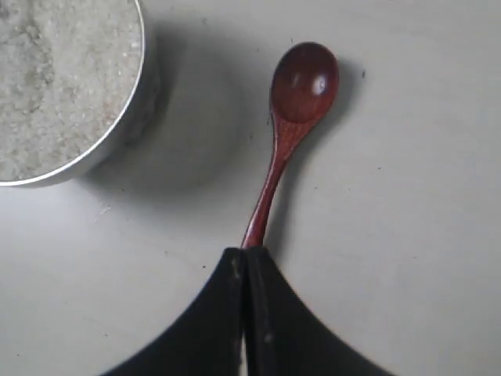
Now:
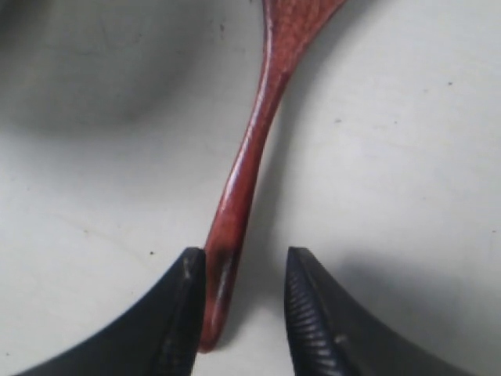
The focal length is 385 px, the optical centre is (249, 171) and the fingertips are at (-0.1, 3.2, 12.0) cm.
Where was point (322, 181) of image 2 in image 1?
[306, 224]
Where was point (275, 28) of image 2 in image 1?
[278, 138]
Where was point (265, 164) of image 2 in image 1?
[273, 213]
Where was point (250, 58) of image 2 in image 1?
[265, 153]
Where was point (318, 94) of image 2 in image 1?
[304, 173]
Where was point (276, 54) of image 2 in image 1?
[279, 150]
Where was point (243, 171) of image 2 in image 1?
[259, 214]
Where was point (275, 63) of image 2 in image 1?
[279, 155]
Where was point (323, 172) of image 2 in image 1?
[307, 219]
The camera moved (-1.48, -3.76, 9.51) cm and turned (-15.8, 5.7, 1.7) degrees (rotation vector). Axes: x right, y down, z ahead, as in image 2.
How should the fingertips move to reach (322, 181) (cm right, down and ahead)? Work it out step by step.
Match in image 1: (306, 224)
Lens distortion: small
Without the rotation = (306, 224) rotated by (15.8, -5.7, -1.7) degrees = (267, 116)
Disparity in y = 116 - 181 = -65 px
Pixels from centre = 116 - 171 = -55 px
Depth = (focal length × move down - pixels from centre × move ahead) / disparity = (385 × (-3.76) - (-55) × 9.51) / (-65) = (-1447.6 - (-523.05)) / (-65) = -924.55 / (-65) = 14.2 cm
Right of the camera = (x - centre x) × depth / focal length = (322 - 249) × 14.2 / 385 = 2.7 cm
Down from the camera = (y - centre y) × depth / focal length = (181 - 171) × 14.2 / 385 = 0.4 cm
Offset = (right, down, depth) - fingertips = (2.7, 0.4, 14.2) - (-0.1, 3.2, 12.0) = (2.8, -2.8, 2.2) cm
Would the fingertips close on that exact spot? no
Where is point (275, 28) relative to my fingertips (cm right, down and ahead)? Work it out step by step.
Match in image 1: (278, 138)
Lens distortion: small
Without the rotation = (278, 138) rotated by (15.8, -5.7, -1.7) degrees = (237, 25)
Disparity in x = 237 - 275 = -38 px
Pixels from centre = 237 - 249 = -12 px
Depth = (focal length × move right - pixels from centre × move ahead) / disparity = (385 × (-1.48) - (-12) × 9.51) / (-38) = (-569.8 - (-114.12)) / (-38) = -455.68 / (-38) = 12.0 cm
Right of the camera = (x - centre x) × depth / focal length = (275 - 249) × 12.0 / 385 = 0.8 cm
Down from the camera = (y - centre y) × depth / focal length = (28 - 171) × 12.0 / 385 = -4.5 cm
Offset = (right, down, depth) - fingertips = (0.8, -4.5, 12.0) - (-0.1, 3.2, 12.0) = (0.9, -7.7, 0.0) cm
Would the fingertips close on that exact spot? no
